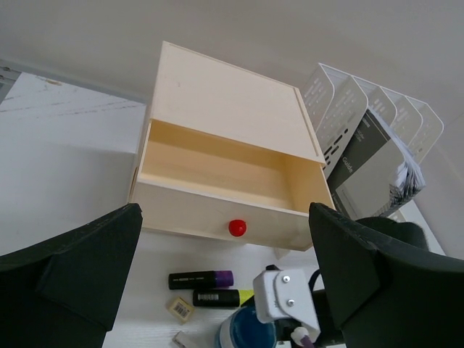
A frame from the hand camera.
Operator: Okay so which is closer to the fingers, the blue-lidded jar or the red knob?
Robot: red knob
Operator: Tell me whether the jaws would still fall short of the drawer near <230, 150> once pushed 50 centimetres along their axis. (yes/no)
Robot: No.
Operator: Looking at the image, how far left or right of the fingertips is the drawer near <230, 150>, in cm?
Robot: 0.2 to the right
